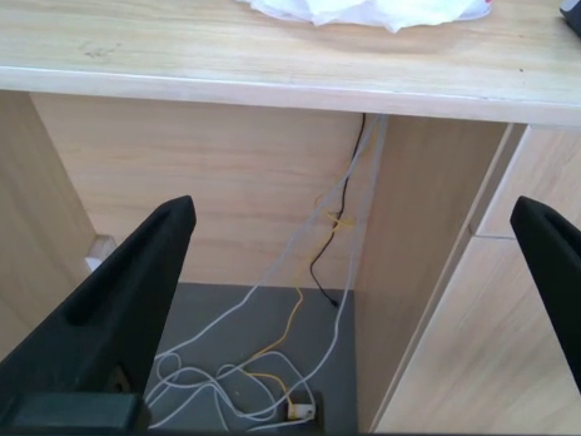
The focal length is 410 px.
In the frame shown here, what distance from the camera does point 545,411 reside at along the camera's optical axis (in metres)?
0.696

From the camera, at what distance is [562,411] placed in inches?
27.23

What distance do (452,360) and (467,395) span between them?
13.0 centimetres

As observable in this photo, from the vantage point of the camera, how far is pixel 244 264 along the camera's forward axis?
124.4 cm

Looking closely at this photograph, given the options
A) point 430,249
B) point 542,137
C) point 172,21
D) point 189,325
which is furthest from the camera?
point 189,325

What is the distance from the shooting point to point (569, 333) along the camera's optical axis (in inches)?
3.87

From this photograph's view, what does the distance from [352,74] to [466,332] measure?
1.287ft

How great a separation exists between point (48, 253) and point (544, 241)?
1085 millimetres

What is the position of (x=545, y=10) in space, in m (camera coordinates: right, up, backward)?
(0.258, 0.210, -0.399)

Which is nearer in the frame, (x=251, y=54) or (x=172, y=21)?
(x=251, y=54)

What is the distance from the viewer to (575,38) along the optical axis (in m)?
0.369

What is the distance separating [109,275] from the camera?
9.7 cm

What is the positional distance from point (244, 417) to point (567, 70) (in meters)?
1.028

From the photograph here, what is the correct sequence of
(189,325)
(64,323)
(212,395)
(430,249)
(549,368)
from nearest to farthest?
(64,323), (430,249), (549,368), (212,395), (189,325)

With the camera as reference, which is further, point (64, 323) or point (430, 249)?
point (430, 249)

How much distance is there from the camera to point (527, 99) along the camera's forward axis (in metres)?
0.309

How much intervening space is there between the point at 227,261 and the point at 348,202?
436 mm

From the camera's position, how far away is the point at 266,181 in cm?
100.9

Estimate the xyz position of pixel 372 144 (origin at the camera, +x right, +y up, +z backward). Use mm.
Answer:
(177, 157, -887)

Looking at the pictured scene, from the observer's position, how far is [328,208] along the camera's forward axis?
1.050 meters

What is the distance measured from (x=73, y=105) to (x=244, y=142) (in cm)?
36.7

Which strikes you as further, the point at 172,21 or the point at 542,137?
the point at 172,21

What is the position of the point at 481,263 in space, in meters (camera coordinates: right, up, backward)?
(0.217, -0.053, -0.453)
